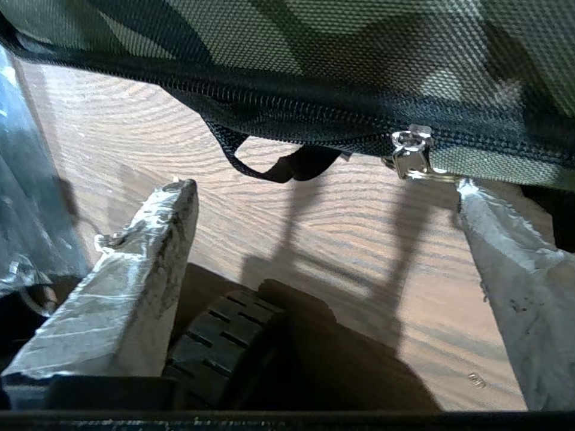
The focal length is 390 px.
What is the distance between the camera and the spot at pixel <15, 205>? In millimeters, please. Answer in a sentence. Relative to the camera, the spot at pixel <15, 205> sits at a depth of 498 mm.
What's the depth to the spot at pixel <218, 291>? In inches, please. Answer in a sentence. The range from the camera to the spot at pixel <218, 291> is 17.3 in.
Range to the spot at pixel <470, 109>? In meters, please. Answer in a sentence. The range from the camera to the spot at pixel <470, 109> is 0.091 m.
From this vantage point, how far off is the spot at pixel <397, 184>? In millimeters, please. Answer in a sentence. The distance from the camera to the spot at pixel <397, 184> is 276 mm.
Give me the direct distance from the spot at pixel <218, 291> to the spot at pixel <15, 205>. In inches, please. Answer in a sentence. Taking depth into account, the spot at pixel <218, 291> and the spot at pixel <15, 205> are 11.5 in apart.
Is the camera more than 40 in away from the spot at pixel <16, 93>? No
